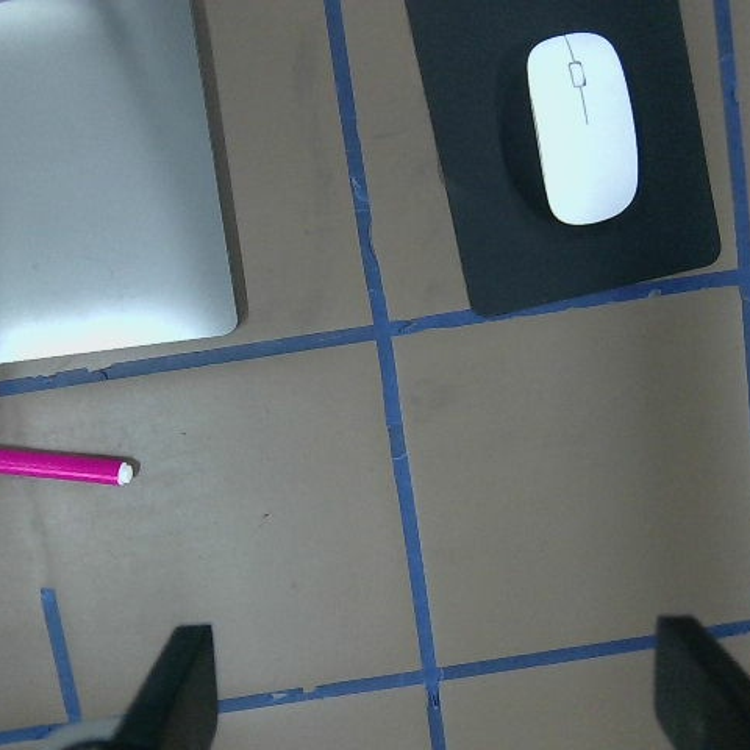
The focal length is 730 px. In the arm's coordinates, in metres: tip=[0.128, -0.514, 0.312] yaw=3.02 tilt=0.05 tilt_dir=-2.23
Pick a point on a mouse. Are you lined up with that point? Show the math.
Mouse: pixel (580, 94)
Going straight down, the gripper lands at: (388, 435)
Offset right in the picture ~ 0.116 m
Offset up in the picture ~ 0.205 m
Picture right, in the arm's axes = (cos(yaw), sin(yaw)) = (cos(3.02), sin(3.02)) = (-0.993, 0.121)
Picture up, in the arm's axes = (-sin(yaw), cos(yaw)) = (-0.121, -0.993)
Move = offset right * picture right + offset up * picture up = 0.116 * (-0.993, 0.121) + 0.205 * (-0.121, -0.993) = (-0.140, -0.190) m
New position = tip + move = (0.128, -0.514) + (-0.140, -0.190) = (-0.012, -0.704) m
Length of the move = sqrt((-0.140)**2 + (-0.190)**2) = 0.236 m
Lined up (within 0.02 m)? 0.236 >= 0.02, so no
